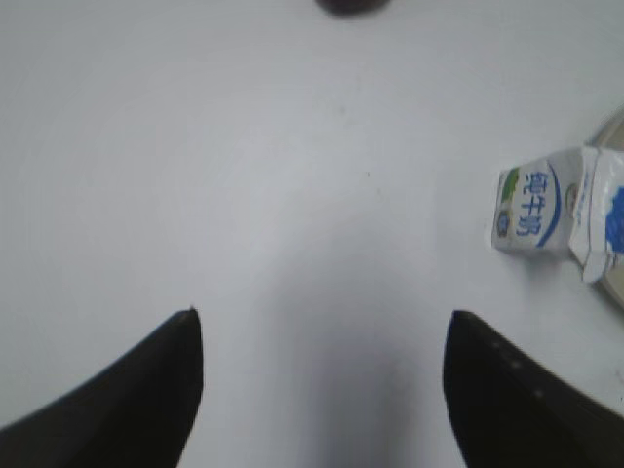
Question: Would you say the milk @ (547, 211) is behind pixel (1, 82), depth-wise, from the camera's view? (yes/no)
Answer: no

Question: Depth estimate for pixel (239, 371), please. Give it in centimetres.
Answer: 37.0 centimetres

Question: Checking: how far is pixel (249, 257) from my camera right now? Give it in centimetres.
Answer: 37.8 centimetres

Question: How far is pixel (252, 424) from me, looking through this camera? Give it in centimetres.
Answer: 36.7 centimetres

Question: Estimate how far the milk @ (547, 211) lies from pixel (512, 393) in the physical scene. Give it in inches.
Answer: 10.1 inches

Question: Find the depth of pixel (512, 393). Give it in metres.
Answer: 0.084 metres

